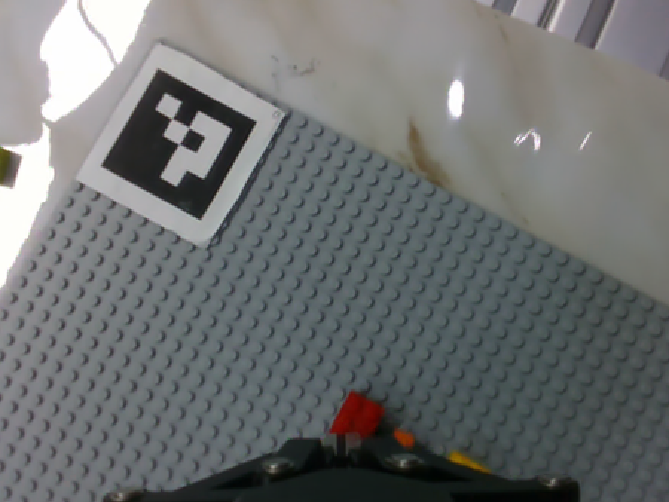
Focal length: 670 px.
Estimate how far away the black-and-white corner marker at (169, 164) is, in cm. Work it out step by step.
Actual span ~ 7.0 cm
Edge pixels: (142, 214), (220, 76)
Span in the image = sqrt((220 - 142)**2 + (214 - 76)**2) = 159 px
Depth = focal length * actual span / span in the image = 670 * 7.0 / 159 = 29.5 cm
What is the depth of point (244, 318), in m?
0.289
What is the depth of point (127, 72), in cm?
30.0
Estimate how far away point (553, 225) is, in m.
0.291
